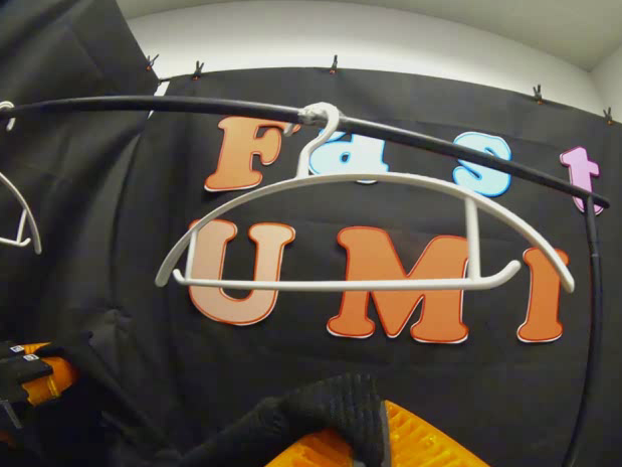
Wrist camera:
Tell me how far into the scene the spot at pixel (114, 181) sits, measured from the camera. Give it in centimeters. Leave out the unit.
94.6
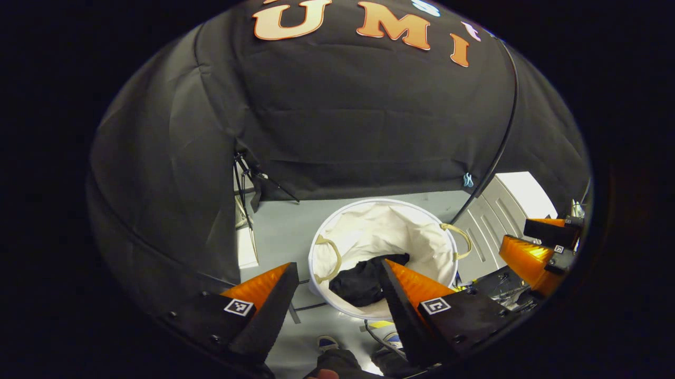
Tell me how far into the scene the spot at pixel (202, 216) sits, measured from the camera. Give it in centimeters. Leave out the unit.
56.2
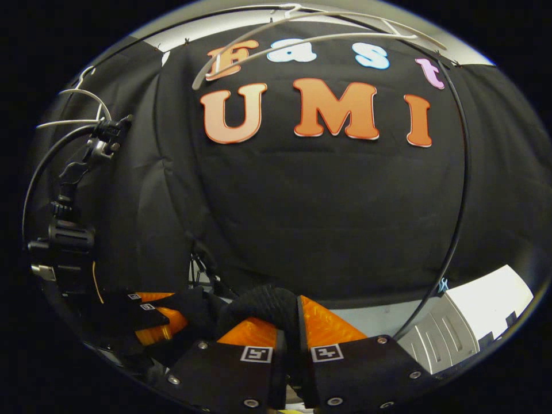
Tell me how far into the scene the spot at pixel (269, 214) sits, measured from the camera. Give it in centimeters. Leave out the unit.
86.1
